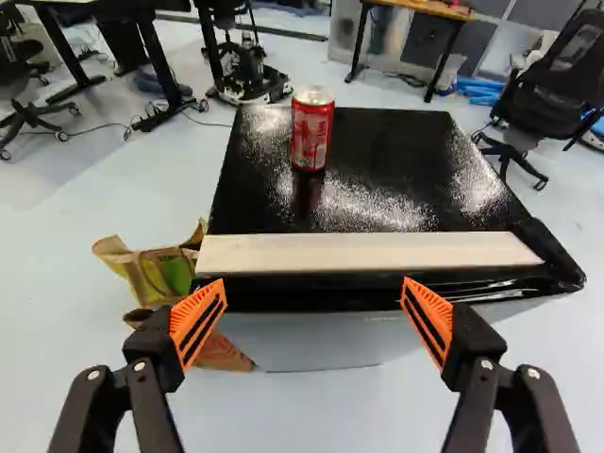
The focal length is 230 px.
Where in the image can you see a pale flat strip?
(368, 251)

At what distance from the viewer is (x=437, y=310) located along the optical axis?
13.6 centimetres

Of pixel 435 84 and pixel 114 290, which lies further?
pixel 435 84

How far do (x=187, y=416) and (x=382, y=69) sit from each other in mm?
3509

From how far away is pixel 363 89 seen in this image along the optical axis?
2428 millimetres

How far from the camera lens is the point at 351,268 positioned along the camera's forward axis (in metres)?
0.264

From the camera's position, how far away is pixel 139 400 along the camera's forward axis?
9.0cm

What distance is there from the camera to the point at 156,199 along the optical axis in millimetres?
1336

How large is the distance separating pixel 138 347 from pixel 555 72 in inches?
80.50

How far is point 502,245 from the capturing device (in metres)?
0.299

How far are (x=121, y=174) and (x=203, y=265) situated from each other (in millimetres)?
1678

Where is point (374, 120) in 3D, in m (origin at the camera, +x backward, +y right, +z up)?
(-0.480, 0.135, 0.247)

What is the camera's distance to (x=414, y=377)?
0.904 m

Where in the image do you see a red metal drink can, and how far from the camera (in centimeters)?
[310, 128], 31.0 centimeters

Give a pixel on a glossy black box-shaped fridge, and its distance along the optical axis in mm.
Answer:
[406,170], 384 mm

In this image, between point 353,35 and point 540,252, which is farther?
point 353,35

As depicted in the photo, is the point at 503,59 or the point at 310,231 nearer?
the point at 310,231

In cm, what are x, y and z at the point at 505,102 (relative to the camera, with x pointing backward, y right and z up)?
(-146.6, 129.2, 89.0)

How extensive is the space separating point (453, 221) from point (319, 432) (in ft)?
2.814

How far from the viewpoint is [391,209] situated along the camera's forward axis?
32.7 centimetres
